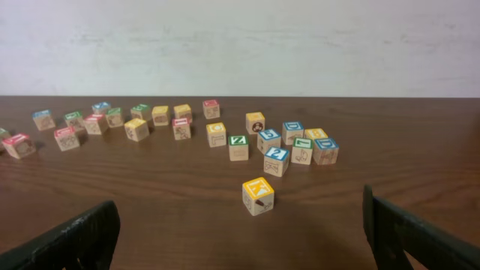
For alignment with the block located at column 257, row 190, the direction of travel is right.
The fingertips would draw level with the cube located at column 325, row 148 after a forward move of 253 mm.
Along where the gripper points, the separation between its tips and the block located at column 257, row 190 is 168 mm.
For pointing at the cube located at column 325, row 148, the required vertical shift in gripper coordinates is down.
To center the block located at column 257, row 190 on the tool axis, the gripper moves 23 mm right and 114 mm down.
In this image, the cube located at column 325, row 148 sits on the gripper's right.
